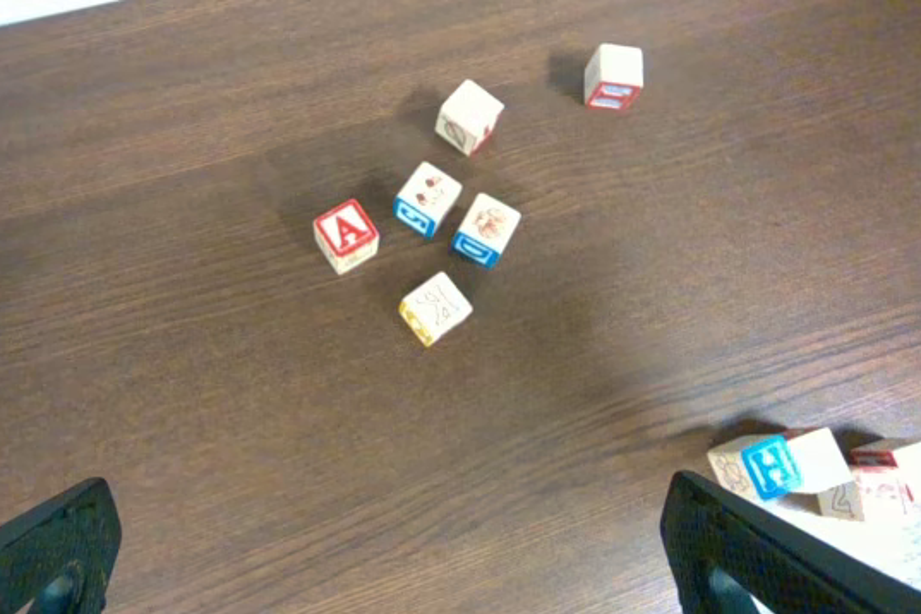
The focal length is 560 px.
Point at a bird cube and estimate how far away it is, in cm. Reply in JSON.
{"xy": [429, 194], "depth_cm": 35.1}
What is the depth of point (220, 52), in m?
0.403
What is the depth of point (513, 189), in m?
0.392
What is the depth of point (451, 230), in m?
0.380
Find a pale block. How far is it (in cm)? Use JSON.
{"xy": [436, 307], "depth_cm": 33.1}
